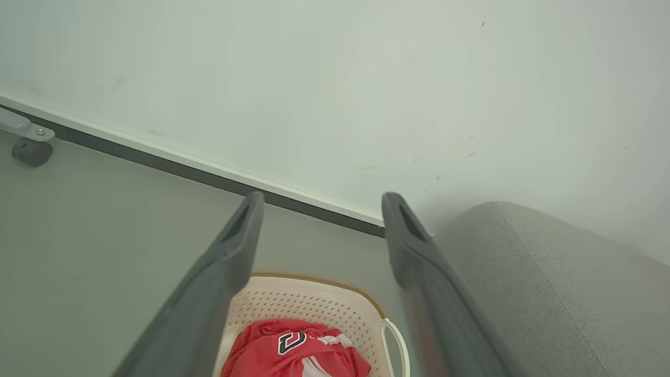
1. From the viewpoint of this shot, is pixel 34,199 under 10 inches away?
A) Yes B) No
B) No
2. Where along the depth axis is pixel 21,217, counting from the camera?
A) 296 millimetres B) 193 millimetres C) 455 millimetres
C) 455 millimetres
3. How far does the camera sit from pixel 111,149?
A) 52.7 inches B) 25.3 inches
B) 25.3 inches
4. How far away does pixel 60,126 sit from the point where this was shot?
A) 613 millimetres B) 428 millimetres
A) 613 millimetres
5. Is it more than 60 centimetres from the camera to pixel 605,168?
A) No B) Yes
B) Yes
